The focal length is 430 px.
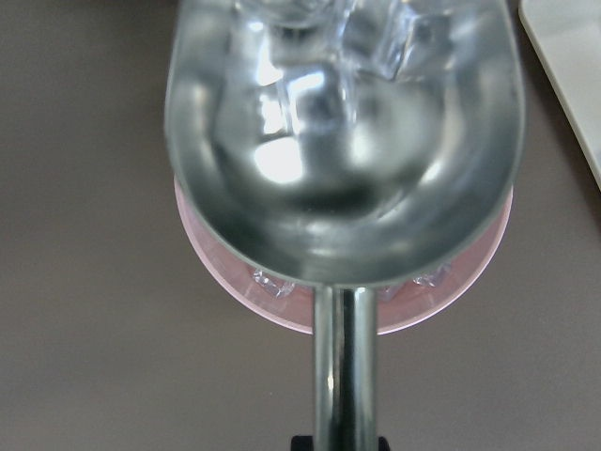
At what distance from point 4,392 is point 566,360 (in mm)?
415

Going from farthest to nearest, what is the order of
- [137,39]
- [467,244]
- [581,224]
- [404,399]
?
1. [137,39]
2. [581,224]
3. [404,399]
4. [467,244]

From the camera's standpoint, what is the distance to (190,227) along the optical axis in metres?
0.245

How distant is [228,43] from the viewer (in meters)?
0.122

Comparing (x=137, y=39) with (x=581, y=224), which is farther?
(x=137, y=39)

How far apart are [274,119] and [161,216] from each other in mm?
244

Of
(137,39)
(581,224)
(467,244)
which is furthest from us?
(137,39)

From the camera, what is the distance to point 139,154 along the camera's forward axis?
350 mm

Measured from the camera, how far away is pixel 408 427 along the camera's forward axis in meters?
0.313

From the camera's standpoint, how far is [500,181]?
0.122 metres

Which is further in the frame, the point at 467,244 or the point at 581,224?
the point at 581,224

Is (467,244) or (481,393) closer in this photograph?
(467,244)

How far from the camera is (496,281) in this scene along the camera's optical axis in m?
0.336

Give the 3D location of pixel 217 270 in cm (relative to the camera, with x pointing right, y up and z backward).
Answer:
(-4.7, -2.5, -24.0)

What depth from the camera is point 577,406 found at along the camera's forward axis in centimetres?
31.8

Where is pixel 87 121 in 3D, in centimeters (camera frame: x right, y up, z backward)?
(-17.5, 8.4, -35.5)

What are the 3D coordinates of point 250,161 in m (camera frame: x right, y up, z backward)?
(-0.014, 0.017, -0.116)

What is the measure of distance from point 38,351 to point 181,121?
285 mm

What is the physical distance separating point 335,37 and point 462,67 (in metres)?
0.038

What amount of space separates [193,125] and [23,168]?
0.984ft

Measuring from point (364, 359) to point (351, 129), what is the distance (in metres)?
0.063

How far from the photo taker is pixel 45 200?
34.1 cm

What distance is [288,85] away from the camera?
123 mm
